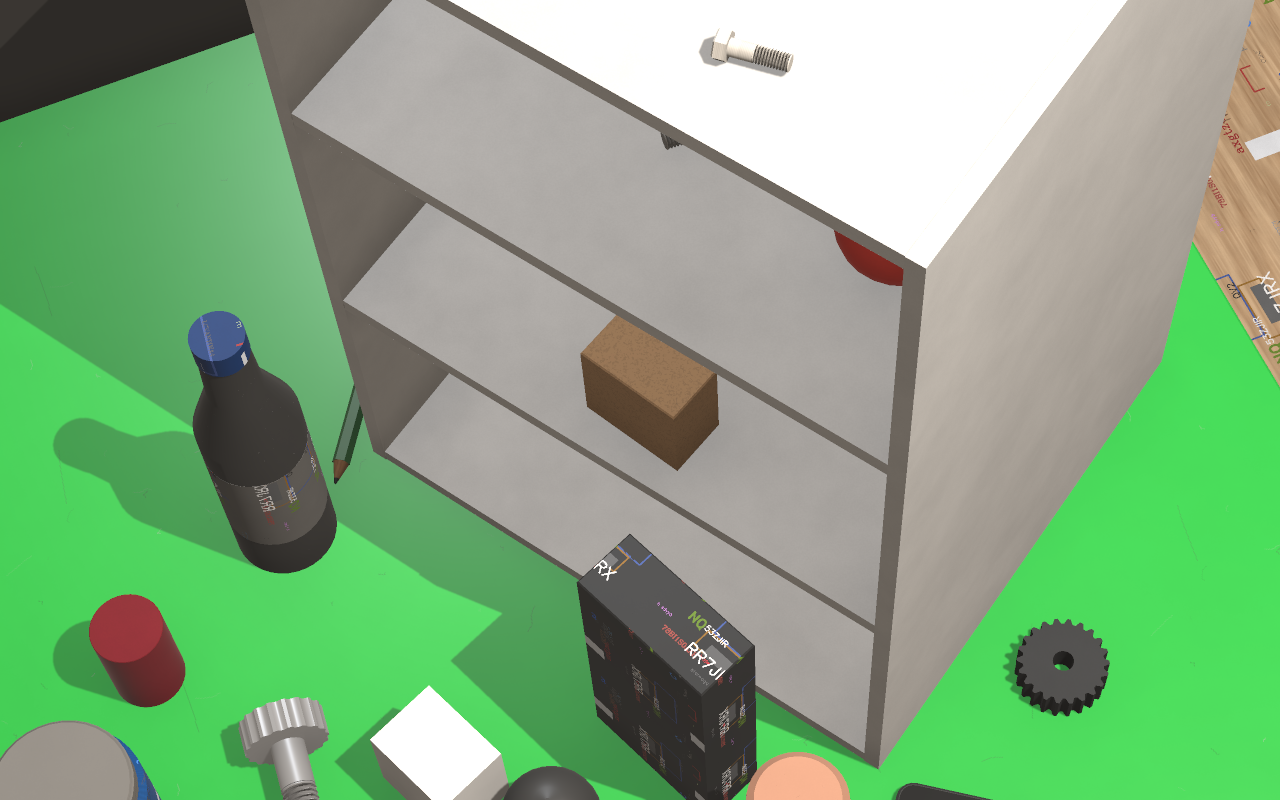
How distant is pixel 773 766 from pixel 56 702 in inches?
17.39

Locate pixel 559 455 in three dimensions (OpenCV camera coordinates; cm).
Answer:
(-4.8, 3.3, 162.5)

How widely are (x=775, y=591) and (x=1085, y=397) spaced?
0.712ft

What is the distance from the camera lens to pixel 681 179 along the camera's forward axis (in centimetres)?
128.8

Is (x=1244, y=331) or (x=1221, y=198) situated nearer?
(x=1244, y=331)

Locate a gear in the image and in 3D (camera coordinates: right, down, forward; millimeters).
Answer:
(1058, 682), at (234, 158, 1534)

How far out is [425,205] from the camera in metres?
1.50

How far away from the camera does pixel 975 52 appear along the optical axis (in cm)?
109.9

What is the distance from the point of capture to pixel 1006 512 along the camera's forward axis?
1.47 m

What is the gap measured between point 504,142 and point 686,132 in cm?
23.2

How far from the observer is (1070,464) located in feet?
5.12

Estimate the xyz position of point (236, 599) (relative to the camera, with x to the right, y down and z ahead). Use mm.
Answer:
(-236, 117, 1601)

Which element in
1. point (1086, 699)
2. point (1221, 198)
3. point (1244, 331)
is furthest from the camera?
point (1221, 198)

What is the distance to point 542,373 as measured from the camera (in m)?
1.45

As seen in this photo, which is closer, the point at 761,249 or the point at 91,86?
the point at 761,249

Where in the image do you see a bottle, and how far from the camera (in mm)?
(258, 451), 1480 mm

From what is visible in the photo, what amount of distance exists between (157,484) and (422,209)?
26.9 cm

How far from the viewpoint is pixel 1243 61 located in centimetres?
275.5

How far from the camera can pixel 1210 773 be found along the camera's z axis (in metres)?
1.52
